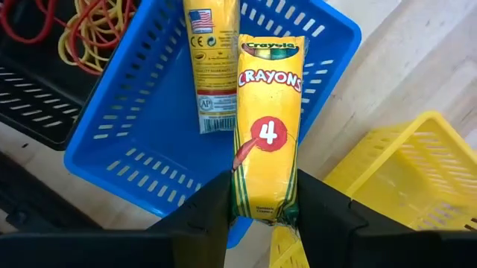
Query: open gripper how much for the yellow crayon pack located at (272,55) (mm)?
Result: 24 millimetres
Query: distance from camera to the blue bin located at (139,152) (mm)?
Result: 180 millimetres
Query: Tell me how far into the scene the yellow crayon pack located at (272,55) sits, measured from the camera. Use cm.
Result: 11.0 centimetres
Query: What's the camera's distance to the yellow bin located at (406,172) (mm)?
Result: 204 millimetres
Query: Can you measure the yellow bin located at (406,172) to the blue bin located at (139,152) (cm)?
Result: 21.9 centimetres
